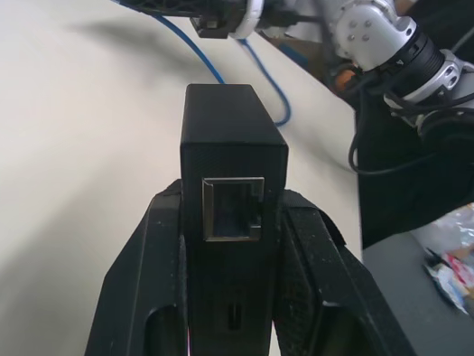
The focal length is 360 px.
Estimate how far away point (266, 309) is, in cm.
7.7
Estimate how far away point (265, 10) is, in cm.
30.8
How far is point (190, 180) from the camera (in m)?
0.071
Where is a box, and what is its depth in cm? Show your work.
Location: (231, 181)
Opposite edges: (182, 221), (277, 221)
Size in pixels = 277 - 182 = 95 px
Physical size: about 1.9 cm
Distance from the camera = focal length * physical size / size in pixels = 360 * 1.9 / 95 = 7.2 cm
